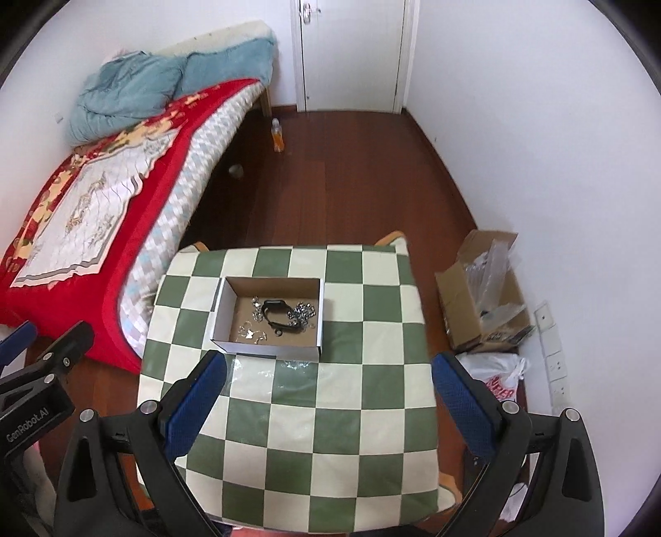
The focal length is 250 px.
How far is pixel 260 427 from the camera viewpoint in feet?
1.198

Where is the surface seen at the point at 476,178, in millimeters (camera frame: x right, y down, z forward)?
(725, -502, 1024)

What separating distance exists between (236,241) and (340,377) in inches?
35.97

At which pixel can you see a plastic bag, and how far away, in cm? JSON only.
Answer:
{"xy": [500, 376], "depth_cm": 60.5}

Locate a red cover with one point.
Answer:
[82,198]

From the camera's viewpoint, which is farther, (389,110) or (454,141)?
(389,110)

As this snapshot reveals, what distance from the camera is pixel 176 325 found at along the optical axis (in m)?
0.455

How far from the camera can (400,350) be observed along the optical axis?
43.5 centimetres

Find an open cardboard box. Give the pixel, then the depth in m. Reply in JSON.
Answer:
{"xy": [483, 289], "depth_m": 0.836}

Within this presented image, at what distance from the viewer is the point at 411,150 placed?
1.549m

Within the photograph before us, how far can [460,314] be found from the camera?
780 millimetres

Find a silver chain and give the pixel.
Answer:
(303, 313)

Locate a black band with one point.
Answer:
[277,311]

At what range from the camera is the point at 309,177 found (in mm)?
1361

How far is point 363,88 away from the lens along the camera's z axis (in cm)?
170.4

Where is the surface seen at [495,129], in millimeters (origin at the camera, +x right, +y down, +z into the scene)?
(722, -657, 781)

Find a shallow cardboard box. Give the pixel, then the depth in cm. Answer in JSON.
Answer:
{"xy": [220, 304], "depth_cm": 41.1}

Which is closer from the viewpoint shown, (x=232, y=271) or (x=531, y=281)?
(x=232, y=271)

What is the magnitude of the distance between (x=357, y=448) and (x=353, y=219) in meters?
1.019

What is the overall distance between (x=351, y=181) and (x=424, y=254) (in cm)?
58.8

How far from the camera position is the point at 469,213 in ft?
3.759

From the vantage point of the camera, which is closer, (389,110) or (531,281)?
(531,281)

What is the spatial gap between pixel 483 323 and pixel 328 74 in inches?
82.09
